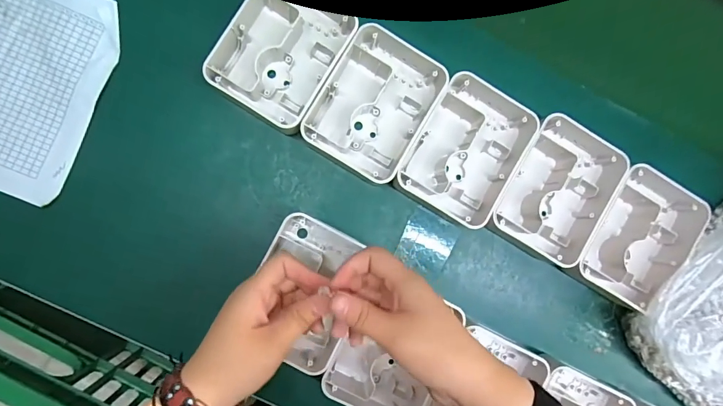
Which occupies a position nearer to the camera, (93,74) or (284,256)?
(284,256)

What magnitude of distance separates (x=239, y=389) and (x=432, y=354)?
0.124 m

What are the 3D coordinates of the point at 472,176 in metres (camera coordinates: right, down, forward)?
(0.113, -0.027, 0.412)

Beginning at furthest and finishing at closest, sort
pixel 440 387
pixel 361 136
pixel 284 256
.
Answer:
pixel 361 136
pixel 284 256
pixel 440 387

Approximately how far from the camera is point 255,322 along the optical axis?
0.263 meters

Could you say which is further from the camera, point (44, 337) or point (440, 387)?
point (44, 337)

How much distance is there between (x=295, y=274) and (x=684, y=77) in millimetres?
530

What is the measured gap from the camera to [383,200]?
1.362ft

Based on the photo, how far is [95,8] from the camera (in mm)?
374

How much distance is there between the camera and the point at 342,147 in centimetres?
39.6

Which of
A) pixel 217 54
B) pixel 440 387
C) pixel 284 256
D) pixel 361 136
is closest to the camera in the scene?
pixel 440 387

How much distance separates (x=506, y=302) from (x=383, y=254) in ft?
0.693

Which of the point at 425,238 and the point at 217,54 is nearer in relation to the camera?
the point at 217,54

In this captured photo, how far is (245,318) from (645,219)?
1.269 ft

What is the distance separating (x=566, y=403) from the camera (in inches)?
15.84

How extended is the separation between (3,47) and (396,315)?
429mm

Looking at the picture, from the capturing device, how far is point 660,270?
412mm

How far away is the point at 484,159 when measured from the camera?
0.415 meters

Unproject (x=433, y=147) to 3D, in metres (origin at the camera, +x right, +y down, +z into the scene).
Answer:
(0.073, -0.057, 0.411)

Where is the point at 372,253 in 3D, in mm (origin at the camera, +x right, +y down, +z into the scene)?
(8, 35, 282)

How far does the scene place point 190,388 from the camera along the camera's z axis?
0.247 meters

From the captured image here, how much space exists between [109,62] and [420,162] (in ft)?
1.031

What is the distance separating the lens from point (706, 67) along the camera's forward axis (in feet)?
1.579
